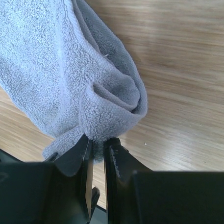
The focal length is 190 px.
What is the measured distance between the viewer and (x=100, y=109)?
0.11 metres

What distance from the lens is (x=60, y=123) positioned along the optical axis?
0.588 feet

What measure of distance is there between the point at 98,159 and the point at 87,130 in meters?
0.03

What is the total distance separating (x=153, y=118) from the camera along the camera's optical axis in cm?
15.3

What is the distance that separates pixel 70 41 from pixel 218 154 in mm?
131

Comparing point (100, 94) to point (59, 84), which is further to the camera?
point (59, 84)

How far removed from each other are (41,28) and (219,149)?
0.16 metres

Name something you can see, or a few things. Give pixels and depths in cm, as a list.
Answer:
- grey towel [53,61]: 15.7 cm

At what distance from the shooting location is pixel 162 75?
0.13 metres

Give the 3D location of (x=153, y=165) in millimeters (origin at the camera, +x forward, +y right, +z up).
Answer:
(179, 38, -49)

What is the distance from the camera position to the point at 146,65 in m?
0.13

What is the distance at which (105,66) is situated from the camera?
0.405ft

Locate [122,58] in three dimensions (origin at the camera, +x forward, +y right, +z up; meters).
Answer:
(0.132, 0.007, 0.037)

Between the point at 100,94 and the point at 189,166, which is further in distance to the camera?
the point at 189,166

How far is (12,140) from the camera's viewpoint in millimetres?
310

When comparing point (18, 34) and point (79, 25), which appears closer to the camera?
point (79, 25)

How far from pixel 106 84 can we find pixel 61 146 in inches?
2.98

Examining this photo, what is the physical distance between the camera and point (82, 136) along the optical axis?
12.3 cm
